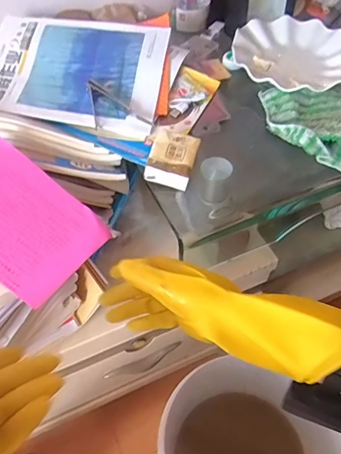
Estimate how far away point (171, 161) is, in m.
0.480
